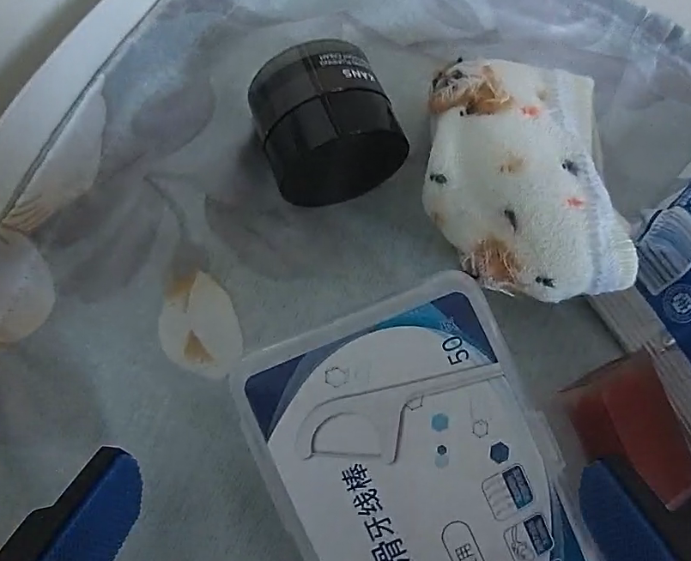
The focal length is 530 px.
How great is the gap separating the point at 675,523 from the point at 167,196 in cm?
16.7

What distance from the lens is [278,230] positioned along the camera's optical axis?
16.5 centimetres

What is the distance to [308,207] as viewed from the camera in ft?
0.55

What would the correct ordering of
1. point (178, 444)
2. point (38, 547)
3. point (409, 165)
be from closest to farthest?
1. point (38, 547)
2. point (178, 444)
3. point (409, 165)

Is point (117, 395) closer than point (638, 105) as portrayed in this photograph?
Yes

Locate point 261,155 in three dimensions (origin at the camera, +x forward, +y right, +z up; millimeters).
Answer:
(174, -28, 42)

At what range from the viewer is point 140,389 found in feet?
0.48

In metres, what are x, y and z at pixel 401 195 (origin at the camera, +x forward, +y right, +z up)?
(0.169, 0.018, 0.028)

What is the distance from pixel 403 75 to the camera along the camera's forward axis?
0.606 ft

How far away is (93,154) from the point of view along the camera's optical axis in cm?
17.0

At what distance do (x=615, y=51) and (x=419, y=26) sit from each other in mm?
84

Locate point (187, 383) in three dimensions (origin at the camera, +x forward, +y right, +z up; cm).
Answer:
(14.8, -4.6, -3.0)

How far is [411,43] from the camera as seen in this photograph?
18.9 cm

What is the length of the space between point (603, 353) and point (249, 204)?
4.80 inches

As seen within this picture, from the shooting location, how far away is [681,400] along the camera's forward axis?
13.9cm

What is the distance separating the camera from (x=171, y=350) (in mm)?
151

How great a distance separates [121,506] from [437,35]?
0.623ft

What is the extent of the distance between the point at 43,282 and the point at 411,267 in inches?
4.79

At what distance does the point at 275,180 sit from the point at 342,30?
71 mm

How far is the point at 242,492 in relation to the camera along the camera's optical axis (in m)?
0.14

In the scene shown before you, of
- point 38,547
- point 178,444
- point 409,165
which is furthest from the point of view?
point 409,165

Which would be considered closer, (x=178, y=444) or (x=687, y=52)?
(x=178, y=444)

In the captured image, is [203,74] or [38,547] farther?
[203,74]
